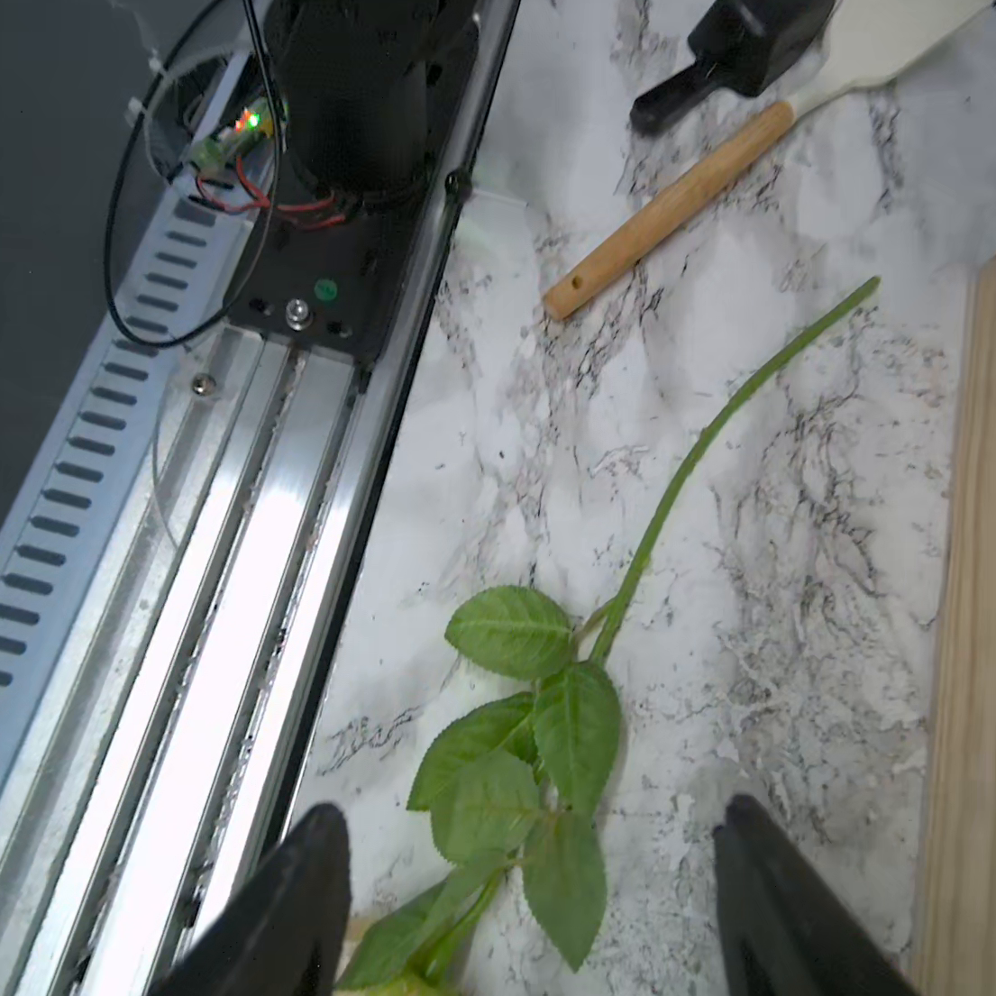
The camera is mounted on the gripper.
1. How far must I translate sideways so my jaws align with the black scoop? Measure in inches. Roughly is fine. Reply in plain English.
Lining my fingers up with the black scoop takes a sideways move of 5 inches right.
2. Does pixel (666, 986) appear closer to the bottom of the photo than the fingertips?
Yes.
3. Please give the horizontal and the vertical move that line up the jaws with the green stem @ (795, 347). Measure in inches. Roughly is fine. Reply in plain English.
You point straight at the green stem @ (795, 347) after moving 5 inches right and 1 inch up.
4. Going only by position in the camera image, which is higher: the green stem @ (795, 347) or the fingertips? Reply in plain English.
In the camera image, the green stem @ (795, 347) appears higher than the fingertips.
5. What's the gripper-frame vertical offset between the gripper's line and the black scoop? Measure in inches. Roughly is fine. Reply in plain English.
The gripper-frame vertical offset from the gripper line to the black scoop comes out to 6 inches up.
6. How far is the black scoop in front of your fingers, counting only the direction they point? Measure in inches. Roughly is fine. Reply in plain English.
The approach depth from the fingertips to the black scoop is about 13 inches.
